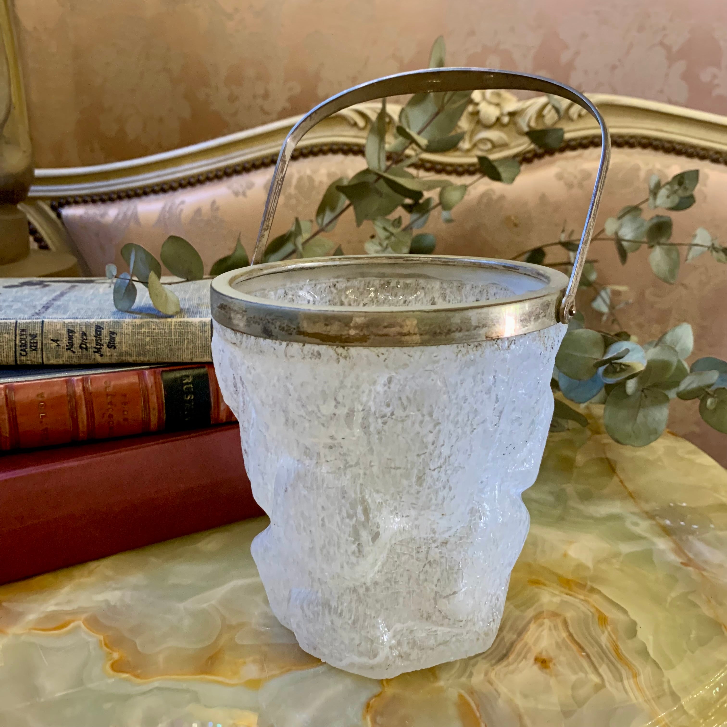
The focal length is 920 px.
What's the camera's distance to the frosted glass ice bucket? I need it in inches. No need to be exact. 12
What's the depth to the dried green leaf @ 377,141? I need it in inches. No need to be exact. 20
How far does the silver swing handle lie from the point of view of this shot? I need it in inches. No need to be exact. 14
